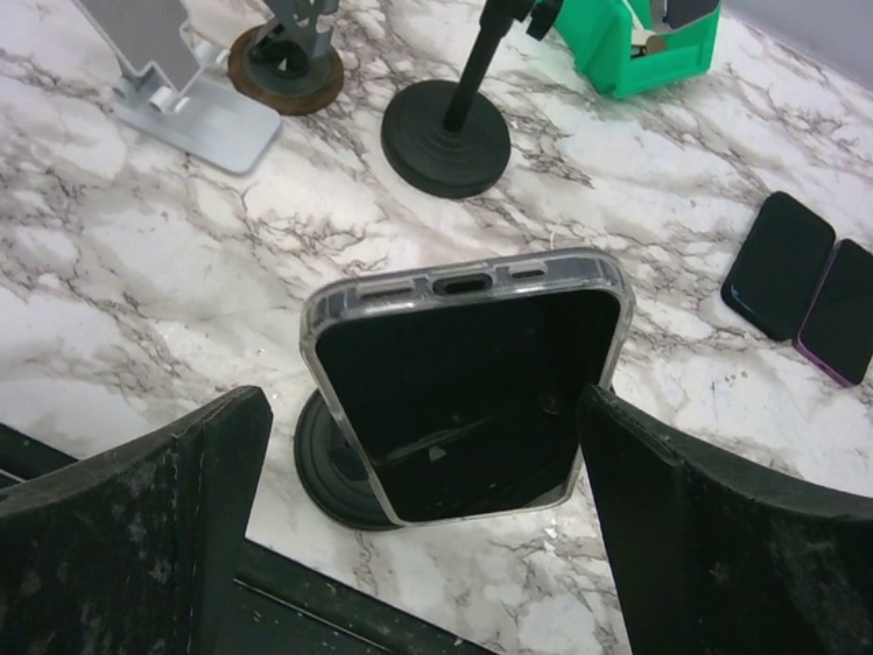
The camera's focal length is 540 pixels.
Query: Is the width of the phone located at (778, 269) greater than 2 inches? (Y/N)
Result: Y
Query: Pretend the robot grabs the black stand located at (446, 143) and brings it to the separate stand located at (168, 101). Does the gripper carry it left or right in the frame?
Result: left
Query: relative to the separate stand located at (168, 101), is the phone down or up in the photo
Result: down
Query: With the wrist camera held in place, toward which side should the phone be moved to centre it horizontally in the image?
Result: left
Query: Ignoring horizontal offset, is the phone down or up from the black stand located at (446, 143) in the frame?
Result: down
